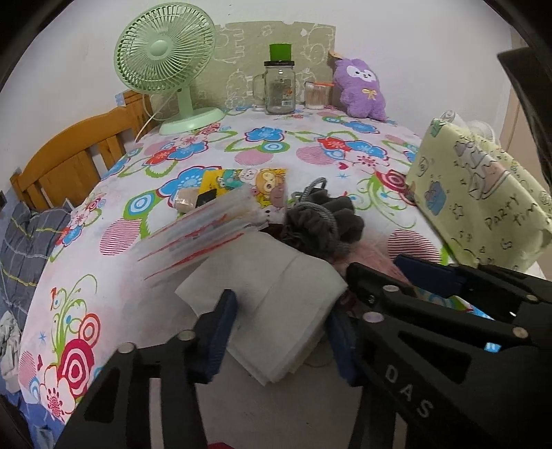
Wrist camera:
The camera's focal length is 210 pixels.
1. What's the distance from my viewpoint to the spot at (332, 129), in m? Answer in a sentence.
The camera is separated from the spot at (332, 129) by 0.373 m.
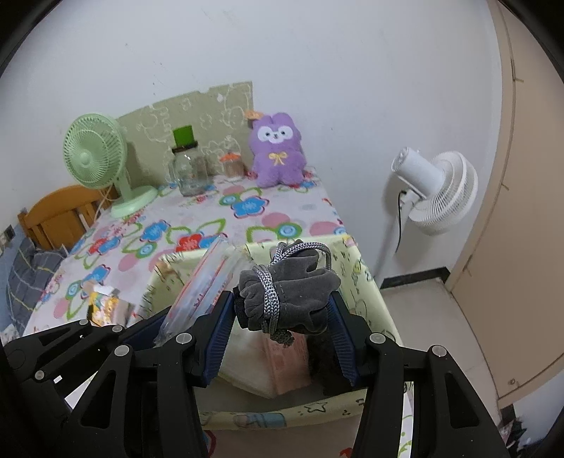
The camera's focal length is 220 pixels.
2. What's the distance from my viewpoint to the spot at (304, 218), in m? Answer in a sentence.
The camera is separated from the spot at (304, 218) by 0.414 m.
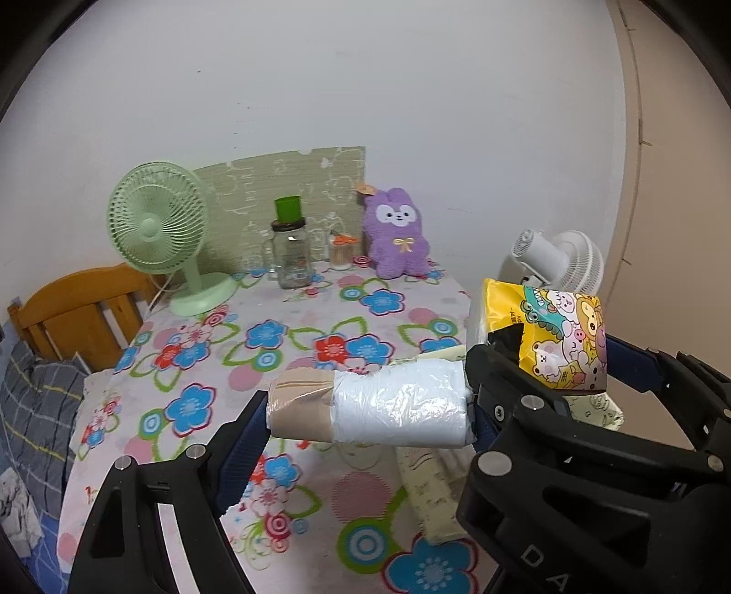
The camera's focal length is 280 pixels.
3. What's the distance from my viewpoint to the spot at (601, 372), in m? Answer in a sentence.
The camera is separated from the spot at (601, 372) by 0.099 m.
